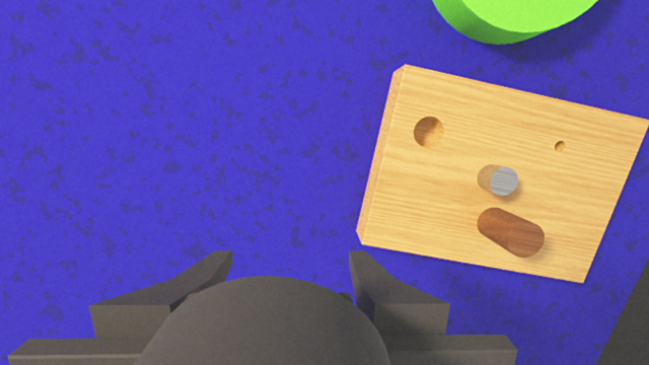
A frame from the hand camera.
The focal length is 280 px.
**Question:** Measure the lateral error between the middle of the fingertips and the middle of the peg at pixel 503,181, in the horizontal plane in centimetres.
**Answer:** 12.5

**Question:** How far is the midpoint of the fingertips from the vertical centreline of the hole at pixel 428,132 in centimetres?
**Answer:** 9.7

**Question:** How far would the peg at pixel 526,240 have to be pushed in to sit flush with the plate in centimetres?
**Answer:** 3.0

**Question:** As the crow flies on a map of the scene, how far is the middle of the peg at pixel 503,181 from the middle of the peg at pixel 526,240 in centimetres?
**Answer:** 3.0

